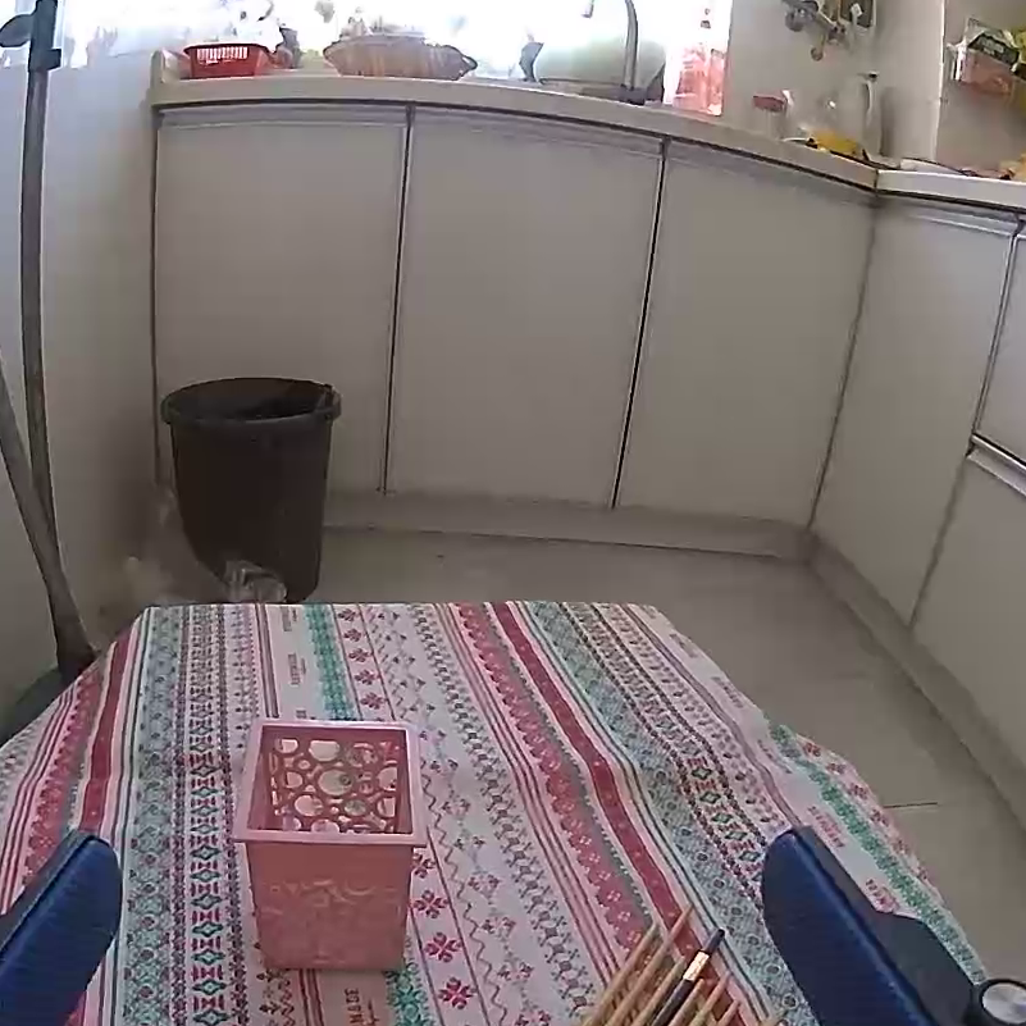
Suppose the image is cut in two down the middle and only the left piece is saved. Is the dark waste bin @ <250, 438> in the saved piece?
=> yes
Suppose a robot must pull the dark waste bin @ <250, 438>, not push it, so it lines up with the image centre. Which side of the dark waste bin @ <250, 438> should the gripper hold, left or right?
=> right
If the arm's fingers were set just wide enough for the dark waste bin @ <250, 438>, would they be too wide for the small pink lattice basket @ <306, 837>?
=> yes
